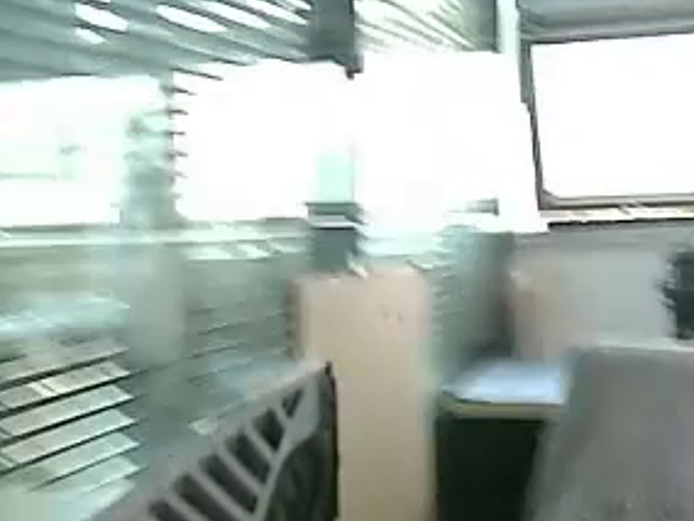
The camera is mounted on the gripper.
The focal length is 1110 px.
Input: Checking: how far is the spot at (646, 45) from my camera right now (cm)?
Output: 221
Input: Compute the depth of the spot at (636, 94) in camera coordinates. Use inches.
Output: 88
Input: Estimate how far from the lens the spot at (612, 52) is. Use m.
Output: 2.23
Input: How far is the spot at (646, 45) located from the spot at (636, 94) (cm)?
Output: 10
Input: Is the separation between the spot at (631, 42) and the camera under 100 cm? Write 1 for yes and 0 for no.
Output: 0
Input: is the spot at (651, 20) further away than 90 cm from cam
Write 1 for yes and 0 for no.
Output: 1
